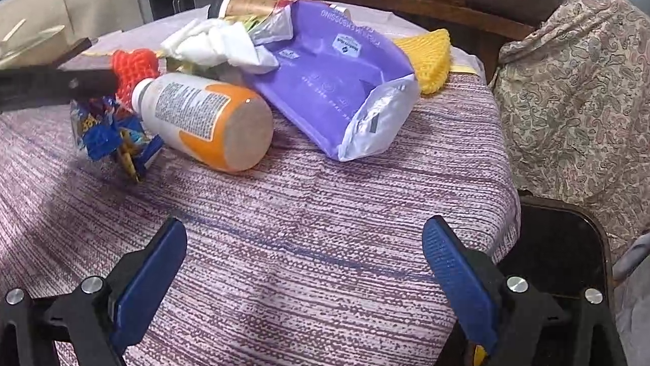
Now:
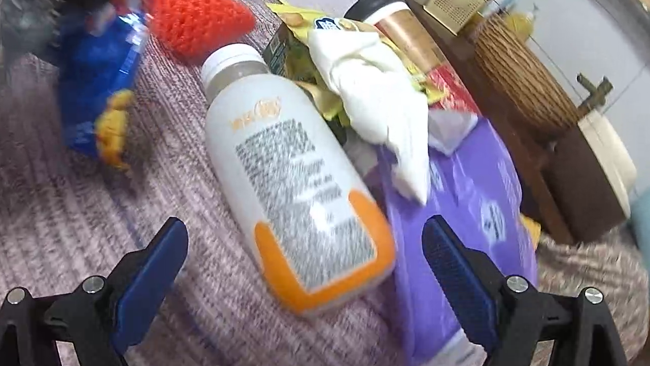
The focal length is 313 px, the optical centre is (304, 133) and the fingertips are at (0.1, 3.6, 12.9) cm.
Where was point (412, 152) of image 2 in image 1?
[231, 49]
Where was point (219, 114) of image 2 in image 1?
[143, 109]
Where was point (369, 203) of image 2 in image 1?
[224, 85]
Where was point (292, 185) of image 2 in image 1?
[178, 104]
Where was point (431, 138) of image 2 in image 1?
[268, 39]
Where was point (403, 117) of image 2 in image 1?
[219, 39]
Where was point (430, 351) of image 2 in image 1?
[343, 135]
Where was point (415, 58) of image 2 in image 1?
[258, 11]
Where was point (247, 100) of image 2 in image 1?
[149, 93]
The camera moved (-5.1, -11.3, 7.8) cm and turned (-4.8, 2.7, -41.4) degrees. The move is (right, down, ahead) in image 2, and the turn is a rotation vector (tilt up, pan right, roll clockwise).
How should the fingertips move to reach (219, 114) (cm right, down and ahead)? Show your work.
Match in image 1: (143, 109)
Lens distortion: too large to triangulate
Estimated depth ≈ 14.3 cm
Right of the camera = (x - centre x) * depth / focal length = (219 - 304) * 14.3 / 313 = -3.9 cm
Down from the camera = (y - centre y) * depth / focal length = (114 - 133) * 14.3 / 313 = -0.9 cm
Offset = (right, down, depth) - fingertips = (-3.9, -0.9, 14.3) - (0.1, 3.6, 12.9) = (-4.0, -4.5, 1.4) cm
Would the fingertips close on that exact spot? no
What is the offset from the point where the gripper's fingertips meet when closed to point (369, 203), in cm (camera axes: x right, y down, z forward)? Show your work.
Match in image 1: (224, 85)
Lens distortion: small
Corrected for the turn = (224, 85) rotated by (4.8, -2.7, 41.4) degrees = (270, 12)
Parallax in y = 12 - 203 = -191 px
Pixels from centre = 12 - 133 = -121 px
Depth = (focal length * move down - pixels from centre * move ahead) / parallax = (313 * (-11.3) - (-121) * 7.8) / (-191) = (-3536.9 - (-943.8)) / (-191) = -2593.1 / (-191) = 13.6 cm
Right of the camera ≈ 2.9 cm
Down from the camera ≈ 3.2 cm
Offset = (right, down, depth) - fingertips = (2.9, 3.2, 13.6) - (0.1, 3.6, 12.9) = (2.8, -0.4, 0.7) cm
Would the fingertips close on that exact spot? maybe
